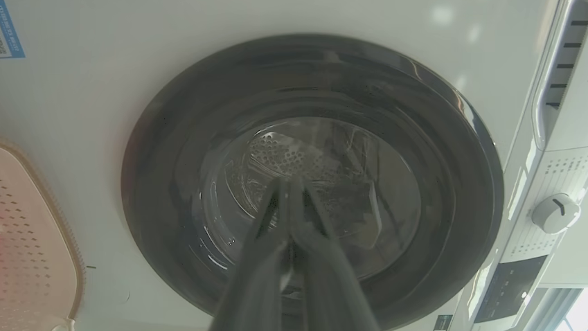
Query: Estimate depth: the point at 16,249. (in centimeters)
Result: 48.4
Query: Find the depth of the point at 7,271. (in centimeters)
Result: 49.6
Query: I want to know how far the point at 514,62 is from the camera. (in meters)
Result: 0.359
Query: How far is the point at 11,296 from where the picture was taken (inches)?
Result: 19.7
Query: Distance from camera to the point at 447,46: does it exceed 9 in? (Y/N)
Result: Y
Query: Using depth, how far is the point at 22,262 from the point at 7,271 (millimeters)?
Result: 30
